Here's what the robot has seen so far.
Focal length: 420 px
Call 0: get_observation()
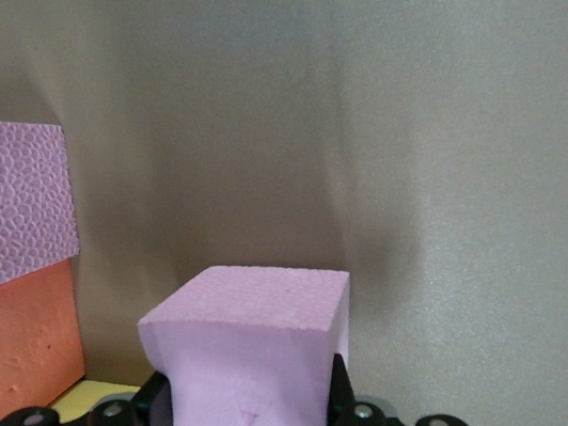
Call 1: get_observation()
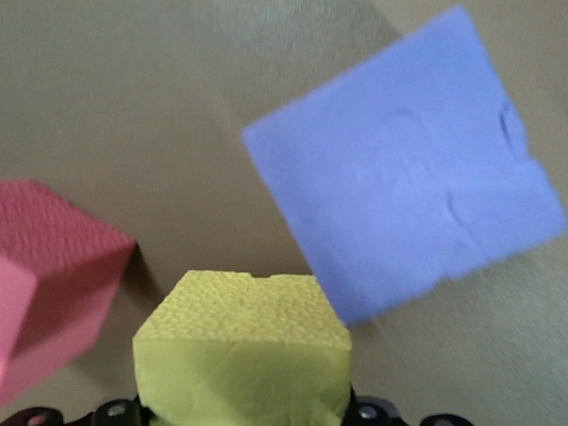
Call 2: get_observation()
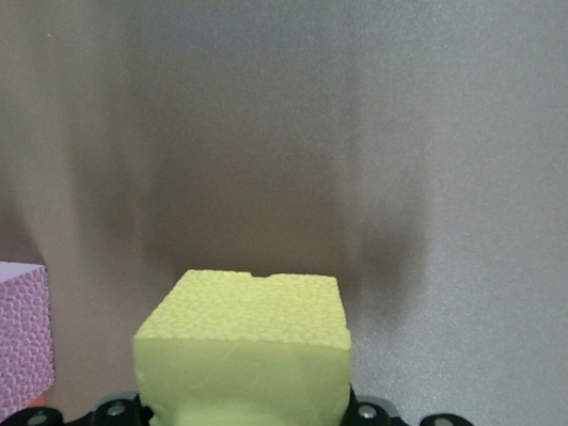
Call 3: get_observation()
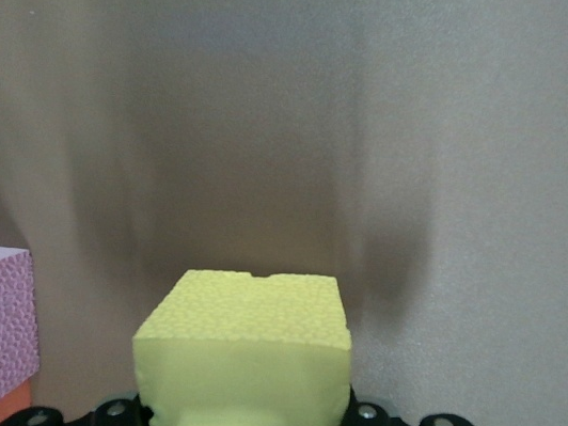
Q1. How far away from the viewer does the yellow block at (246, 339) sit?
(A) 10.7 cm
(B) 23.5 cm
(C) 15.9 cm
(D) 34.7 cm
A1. A

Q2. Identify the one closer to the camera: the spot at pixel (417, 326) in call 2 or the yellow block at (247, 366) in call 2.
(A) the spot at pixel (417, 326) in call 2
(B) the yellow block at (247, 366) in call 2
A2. B

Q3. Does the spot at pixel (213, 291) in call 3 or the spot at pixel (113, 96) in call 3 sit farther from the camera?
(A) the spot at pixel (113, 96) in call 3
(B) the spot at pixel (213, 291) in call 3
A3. A

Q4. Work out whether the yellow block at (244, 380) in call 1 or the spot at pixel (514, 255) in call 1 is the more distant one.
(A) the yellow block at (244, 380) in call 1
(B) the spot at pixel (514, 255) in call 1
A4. B

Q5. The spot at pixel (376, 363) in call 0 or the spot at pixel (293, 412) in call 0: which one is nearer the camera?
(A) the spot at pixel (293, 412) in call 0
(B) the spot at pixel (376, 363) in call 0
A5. A

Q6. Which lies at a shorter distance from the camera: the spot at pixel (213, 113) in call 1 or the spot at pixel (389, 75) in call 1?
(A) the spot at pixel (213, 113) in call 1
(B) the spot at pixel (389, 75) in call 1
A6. B

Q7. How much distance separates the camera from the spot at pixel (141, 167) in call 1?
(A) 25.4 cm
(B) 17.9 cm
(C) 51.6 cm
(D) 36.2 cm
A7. B

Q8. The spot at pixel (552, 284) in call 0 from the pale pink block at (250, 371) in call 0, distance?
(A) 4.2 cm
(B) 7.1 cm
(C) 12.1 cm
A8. C

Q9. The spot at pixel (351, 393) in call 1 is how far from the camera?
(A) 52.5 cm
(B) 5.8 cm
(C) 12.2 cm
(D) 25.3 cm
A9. C

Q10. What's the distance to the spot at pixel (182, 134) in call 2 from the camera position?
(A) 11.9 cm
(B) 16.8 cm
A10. B

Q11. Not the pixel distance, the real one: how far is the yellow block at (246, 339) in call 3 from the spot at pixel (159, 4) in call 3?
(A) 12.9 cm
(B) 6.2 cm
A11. A

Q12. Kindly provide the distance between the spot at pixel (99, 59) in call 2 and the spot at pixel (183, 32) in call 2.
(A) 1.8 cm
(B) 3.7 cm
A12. B

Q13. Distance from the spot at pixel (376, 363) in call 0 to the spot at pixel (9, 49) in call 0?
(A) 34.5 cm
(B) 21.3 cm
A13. B

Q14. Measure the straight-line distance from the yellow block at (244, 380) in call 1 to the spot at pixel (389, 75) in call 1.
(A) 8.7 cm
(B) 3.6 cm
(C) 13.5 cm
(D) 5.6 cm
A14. A

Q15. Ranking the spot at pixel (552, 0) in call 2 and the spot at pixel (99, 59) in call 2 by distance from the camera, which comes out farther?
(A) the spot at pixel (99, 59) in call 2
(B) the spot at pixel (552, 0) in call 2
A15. A

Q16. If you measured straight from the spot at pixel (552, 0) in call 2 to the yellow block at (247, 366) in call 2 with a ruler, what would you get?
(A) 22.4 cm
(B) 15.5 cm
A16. B

